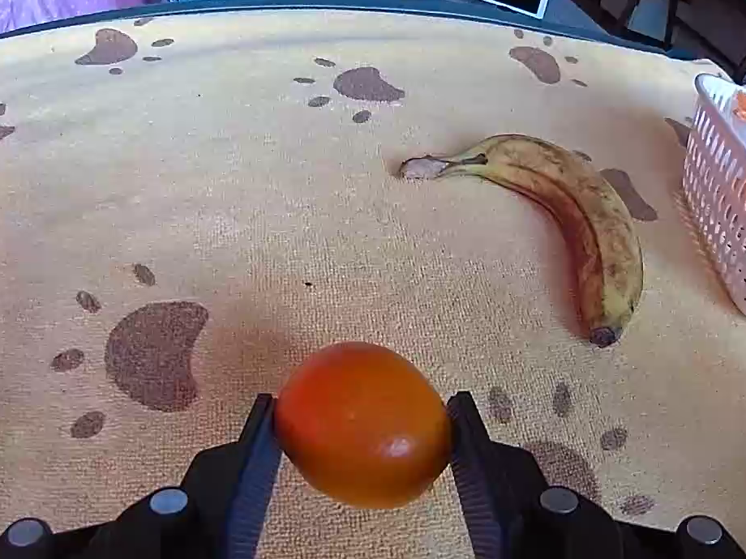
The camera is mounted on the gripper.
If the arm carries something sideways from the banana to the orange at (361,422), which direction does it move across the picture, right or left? left
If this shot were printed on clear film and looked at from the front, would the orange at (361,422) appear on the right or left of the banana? left
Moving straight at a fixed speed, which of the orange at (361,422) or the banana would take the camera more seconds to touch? the banana
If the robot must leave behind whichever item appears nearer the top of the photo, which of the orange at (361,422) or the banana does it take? the orange
